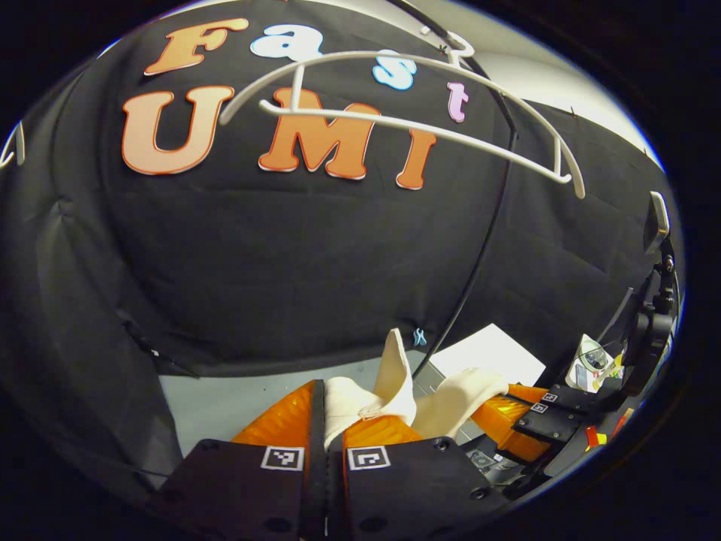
(1) depth of the surface at (x=525, y=261)
Measure in inches. Use a full sentence.
Solution: From where the picture was taken, the surface at (x=525, y=261) is about 43.5 inches away.
(2) If I'm looking through this camera, how far away is the surface at (x=304, y=297) in inches? Tell me briefly.
Solution: The surface at (x=304, y=297) sits 34.4 inches from the camera.
(3) Range to the surface at (x=210, y=217) in inches? Tell me briefly.
Solution: The depth at the surface at (x=210, y=217) is 21.8 inches.
(4) Let me know the depth of the surface at (x=354, y=128). Measure in inches. Use a full sentence.
Solution: The estimated depth of the surface at (x=354, y=128) from the camera is 24.1 inches.
(5) How long would a straight line from the surface at (x=354, y=128) to the surface at (x=525, y=261) be in inches? Use a full sentence.
Solution: A string stretched from the surface at (x=354, y=128) to the surface at (x=525, y=261) would measure 44.7 inches.
(6) what depth is the surface at (x=404, y=188) at
Measure in inches. Tell me briefly.
Solution: The surface at (x=404, y=188) is at a depth of 31.6 inches.
